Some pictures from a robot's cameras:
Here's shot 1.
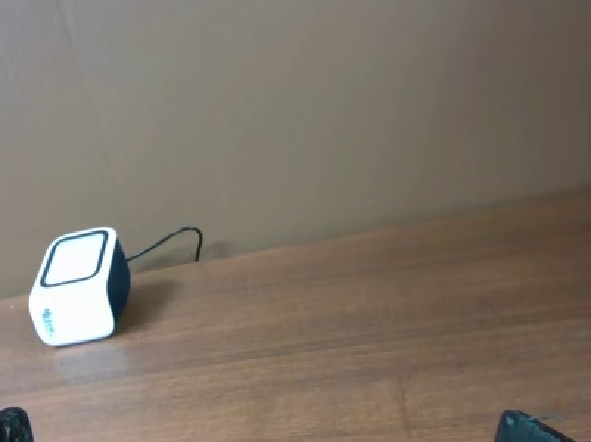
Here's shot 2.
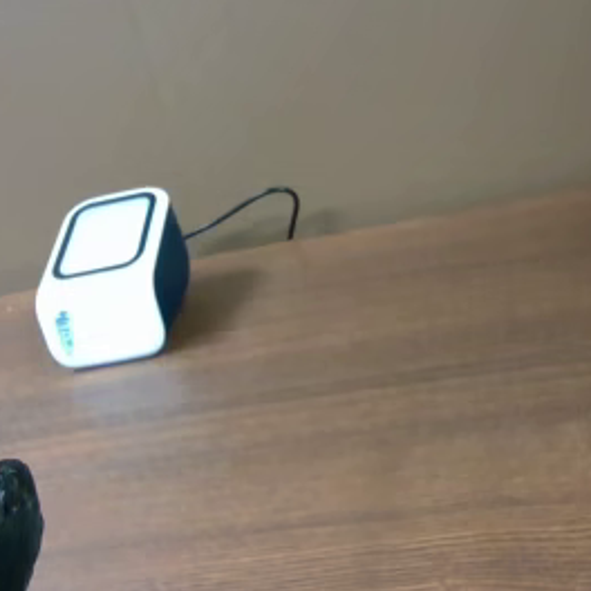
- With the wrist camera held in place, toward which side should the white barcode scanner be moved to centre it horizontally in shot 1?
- Right
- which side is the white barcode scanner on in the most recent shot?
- Left
